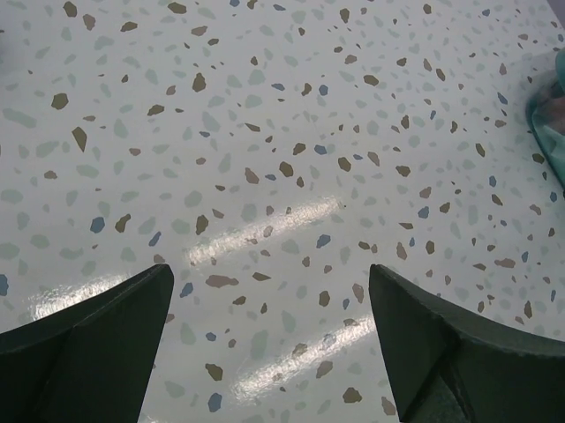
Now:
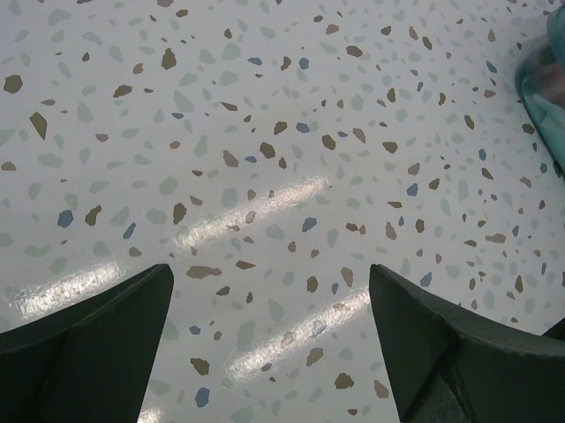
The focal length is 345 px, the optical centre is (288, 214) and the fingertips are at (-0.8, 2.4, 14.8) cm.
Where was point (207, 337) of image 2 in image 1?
[222, 343]
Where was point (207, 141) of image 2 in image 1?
[230, 158]
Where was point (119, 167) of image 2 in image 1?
[149, 180]
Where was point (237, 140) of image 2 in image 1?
[258, 159]
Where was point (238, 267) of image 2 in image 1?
[255, 278]
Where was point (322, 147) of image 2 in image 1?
[338, 169]
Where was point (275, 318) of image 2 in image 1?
[288, 330]
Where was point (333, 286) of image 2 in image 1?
[344, 302]
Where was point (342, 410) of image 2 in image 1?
out of view
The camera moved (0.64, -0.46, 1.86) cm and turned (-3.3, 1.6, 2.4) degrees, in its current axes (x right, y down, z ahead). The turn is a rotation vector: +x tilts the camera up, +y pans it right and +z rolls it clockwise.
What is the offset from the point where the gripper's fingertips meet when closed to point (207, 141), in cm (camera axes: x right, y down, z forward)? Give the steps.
Same point in image 1: (230, 158)
Lens distortion: small
Corrected for the turn = (230, 158) rotated by (3.3, -1.6, -2.4) degrees = (217, 140)
Parallax in x = 217 - 207 = 10 px
Pixels from centre = 217 - 288 = -71 px
Depth = (focal length * move right - pixels from centre * move ahead) / parallax = (345 * 0.64 - (-71) * 1.86) / 10 = (220.8 - (-132.06)) / 10 = 352.86 / 10 = 35.3 cm
Right of the camera = (x - centre x) * depth / focal length = (207 - 288) * 35.3 / 345 = -8.3 cm
Down from the camera = (y - centre y) * depth / focal length = (141 - 214) * 35.3 / 345 = -7.5 cm
Offset = (right, down, depth) - fingertips = (-8.3, -7.5, 35.3) - (-0.8, 2.4, 14.8) = (-7.5, -9.9, 20.5) cm
Between the fingers? no
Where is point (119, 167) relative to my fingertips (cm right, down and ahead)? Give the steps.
Same point in image 1: (149, 180)
Lens distortion: small
Corrected for the turn = (149, 180) rotated by (3.3, -1.6, -2.4) degrees = (135, 165)
Parallax in x = 135 - 119 = 16 px
Pixels from centre = 135 - 288 = -153 px
Depth = (focal length * move right - pixels from centre * move ahead) / parallax = (345 * 0.64 - (-153) * 1.86) / 16 = (220.8 - (-284.58)) / 16 = 505.38 / 16 = 31.6 cm
Right of the camera = (x - centre x) * depth / focal length = (119 - 288) * 31.6 / 345 = -15.5 cm
Down from the camera = (y - centre y) * depth / focal length = (167 - 214) * 31.6 / 345 = -4.3 cm
Offset = (right, down, depth) - fingertips = (-15.5, -4.3, 31.6) - (-0.8, 2.4, 14.8) = (-14.7, -6.7, 16.8) cm
Between the fingers? no
